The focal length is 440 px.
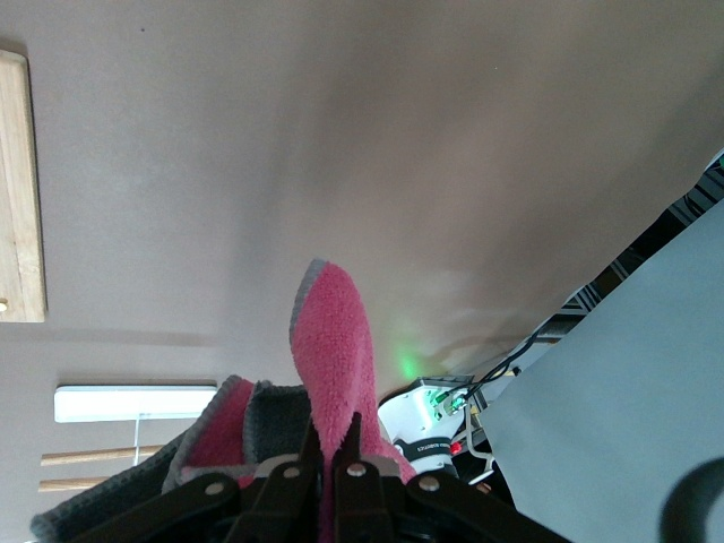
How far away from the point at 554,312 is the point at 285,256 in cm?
59.2

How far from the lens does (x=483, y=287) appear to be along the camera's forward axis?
0.74m

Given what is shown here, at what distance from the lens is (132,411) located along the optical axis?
0.75 meters

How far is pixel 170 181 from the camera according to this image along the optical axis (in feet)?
1.45

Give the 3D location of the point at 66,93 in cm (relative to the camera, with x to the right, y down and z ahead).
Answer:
(-24.8, -14.9, 35.9)

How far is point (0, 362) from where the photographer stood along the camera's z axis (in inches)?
23.16

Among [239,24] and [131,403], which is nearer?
[239,24]

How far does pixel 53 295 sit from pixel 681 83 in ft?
2.57

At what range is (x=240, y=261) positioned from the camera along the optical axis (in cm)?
55.5

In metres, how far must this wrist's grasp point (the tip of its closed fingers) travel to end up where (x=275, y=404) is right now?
0.03

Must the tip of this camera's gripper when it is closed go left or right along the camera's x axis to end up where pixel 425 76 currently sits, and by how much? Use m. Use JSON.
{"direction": "right", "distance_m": 0.070}

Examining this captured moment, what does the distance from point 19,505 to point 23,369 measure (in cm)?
59.4

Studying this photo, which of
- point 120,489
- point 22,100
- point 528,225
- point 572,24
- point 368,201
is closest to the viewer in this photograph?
point 120,489

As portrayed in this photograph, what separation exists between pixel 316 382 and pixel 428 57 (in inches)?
14.50

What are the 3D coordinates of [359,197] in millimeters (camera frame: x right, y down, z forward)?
(-7, -90, 521)

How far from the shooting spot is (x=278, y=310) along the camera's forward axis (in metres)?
0.65

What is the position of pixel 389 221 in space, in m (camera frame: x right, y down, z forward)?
(0.032, -0.067, 0.564)

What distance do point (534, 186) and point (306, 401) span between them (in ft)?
1.63

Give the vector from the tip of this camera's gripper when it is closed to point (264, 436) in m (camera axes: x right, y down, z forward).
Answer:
(-0.029, 0.005, 0.011)

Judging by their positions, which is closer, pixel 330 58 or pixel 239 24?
pixel 239 24

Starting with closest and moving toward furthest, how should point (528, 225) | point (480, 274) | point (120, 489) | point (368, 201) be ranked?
point (120, 489), point (368, 201), point (528, 225), point (480, 274)

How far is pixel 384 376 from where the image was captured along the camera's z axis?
0.92 m

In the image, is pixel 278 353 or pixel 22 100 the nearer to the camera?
pixel 22 100

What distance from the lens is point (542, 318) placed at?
0.89 meters

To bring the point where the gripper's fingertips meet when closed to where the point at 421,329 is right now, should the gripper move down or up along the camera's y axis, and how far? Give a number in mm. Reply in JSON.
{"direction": "down", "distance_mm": 43}

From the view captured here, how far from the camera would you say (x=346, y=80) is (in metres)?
0.41

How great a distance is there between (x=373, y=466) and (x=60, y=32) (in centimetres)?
39.2
